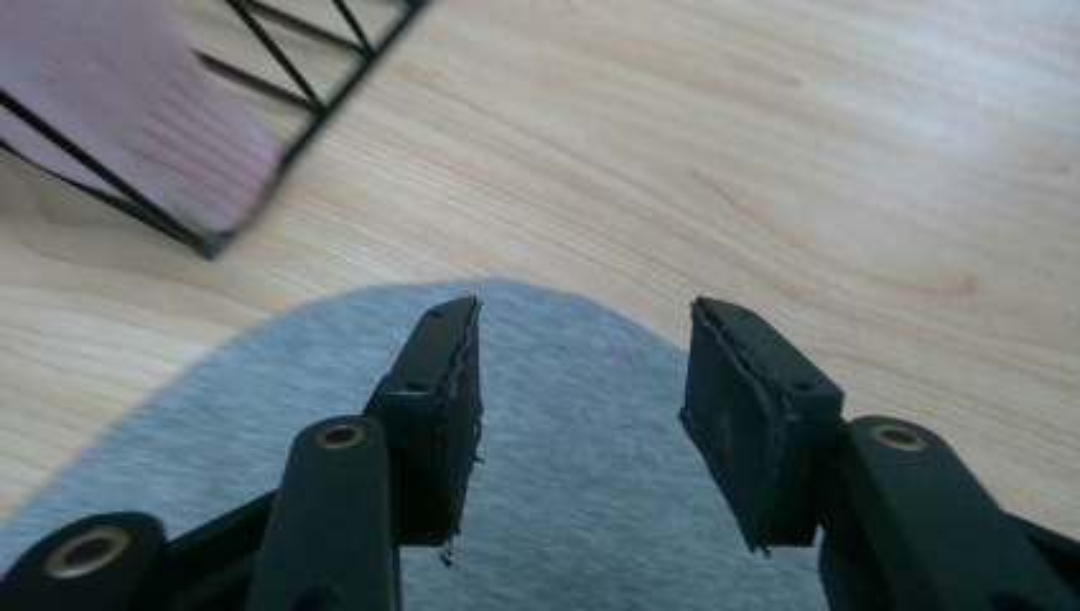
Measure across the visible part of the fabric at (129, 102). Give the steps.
Actual size ≈ 3.9 cm
Endpoints: (91, 153), (180, 35)
Apparent size = √((180 − 91)² + (153 − 35)²) = 148 px
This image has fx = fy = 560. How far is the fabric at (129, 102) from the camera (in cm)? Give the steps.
Distance = focal length × actual size / apparent size = 560 × 3.9 / 148 = 14.8 cm
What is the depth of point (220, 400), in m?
0.153
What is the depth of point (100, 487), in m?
0.142
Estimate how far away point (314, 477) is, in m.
0.063
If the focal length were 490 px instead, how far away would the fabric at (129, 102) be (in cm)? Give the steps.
Distance = focal length × actual size / apparent size = 490 × 3.9 / 148 = 12.9 cm
